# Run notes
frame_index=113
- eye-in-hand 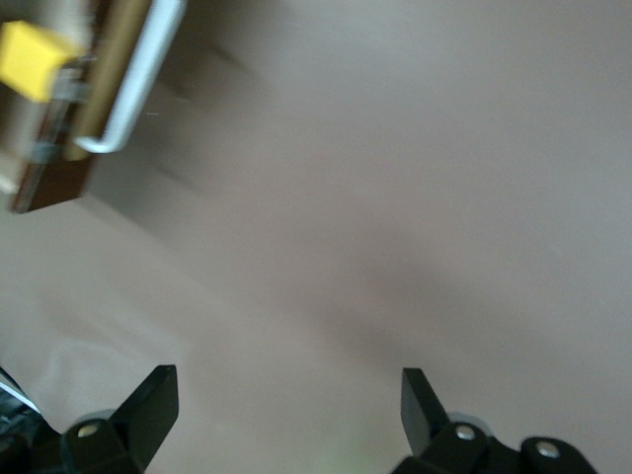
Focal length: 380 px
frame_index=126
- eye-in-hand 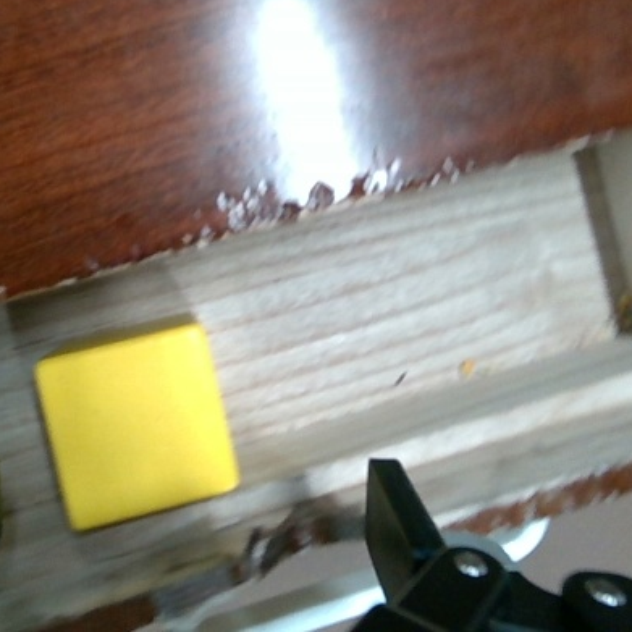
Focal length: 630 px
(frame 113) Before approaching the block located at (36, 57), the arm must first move 230 millimeters left and 195 millimeters up.
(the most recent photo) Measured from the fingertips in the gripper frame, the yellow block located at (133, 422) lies 17 millimeters left, 7 millimeters up and 18 millimeters forward.
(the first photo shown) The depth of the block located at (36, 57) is 325 millimeters.
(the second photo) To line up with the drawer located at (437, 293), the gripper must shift right.
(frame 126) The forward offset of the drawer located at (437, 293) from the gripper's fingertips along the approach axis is 81 millimeters.
